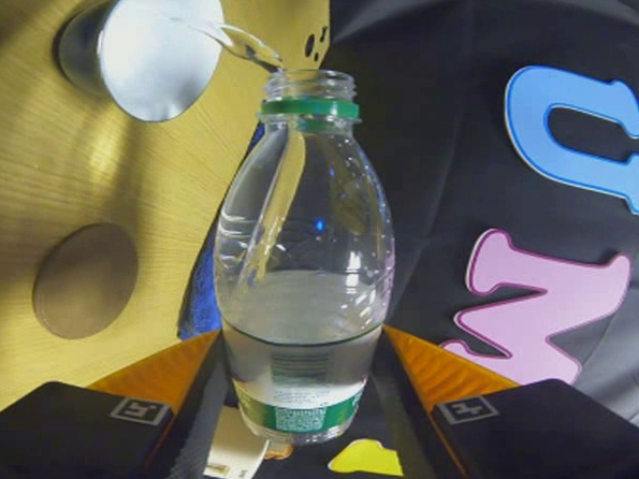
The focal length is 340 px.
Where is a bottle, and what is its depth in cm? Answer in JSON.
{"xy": [302, 237], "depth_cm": 9.8}
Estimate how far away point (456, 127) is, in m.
0.462
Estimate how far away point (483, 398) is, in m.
0.072
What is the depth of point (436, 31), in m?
0.412
